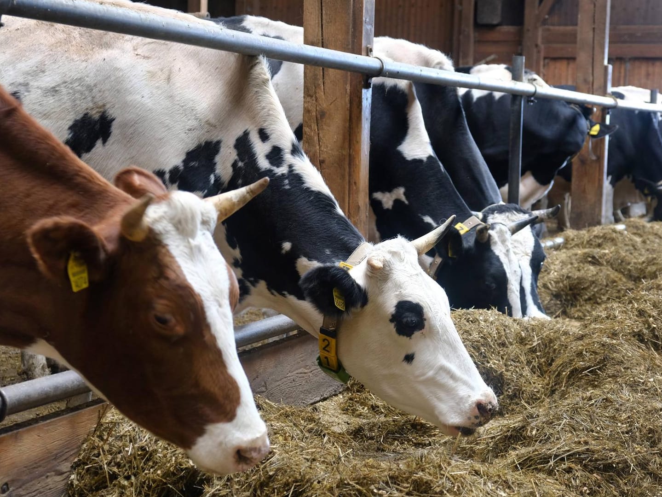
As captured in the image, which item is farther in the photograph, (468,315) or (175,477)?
(468,315)

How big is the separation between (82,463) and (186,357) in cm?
105

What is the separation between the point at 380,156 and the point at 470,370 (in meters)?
2.28

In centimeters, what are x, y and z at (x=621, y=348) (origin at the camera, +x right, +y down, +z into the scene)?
(150, 52, 386)

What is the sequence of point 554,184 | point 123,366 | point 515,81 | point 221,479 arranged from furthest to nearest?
point 554,184
point 515,81
point 221,479
point 123,366

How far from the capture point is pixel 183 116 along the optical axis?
334 centimetres

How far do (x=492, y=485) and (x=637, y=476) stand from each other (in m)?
0.67

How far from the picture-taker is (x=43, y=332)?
6.19 ft

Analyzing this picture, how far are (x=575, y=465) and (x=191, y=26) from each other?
2182mm

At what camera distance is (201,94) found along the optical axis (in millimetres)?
3398

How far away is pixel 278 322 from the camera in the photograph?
11.6ft

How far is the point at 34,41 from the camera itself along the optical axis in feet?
10.9

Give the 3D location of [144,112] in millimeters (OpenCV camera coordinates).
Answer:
(-831, -606, 3293)

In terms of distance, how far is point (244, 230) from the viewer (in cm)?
338

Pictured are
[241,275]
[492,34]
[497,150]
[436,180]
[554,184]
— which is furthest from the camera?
[492,34]

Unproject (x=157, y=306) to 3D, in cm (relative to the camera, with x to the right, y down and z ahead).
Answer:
(-41, 14, 176)

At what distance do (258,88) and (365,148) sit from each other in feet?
2.35

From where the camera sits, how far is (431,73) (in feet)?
13.4

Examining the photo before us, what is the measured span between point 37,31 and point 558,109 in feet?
19.5

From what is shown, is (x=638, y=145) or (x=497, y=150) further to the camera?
(x=638, y=145)

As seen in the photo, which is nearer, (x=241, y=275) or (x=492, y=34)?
(x=241, y=275)

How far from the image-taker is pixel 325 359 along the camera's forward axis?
3.14m

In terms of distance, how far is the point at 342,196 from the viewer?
3.86m
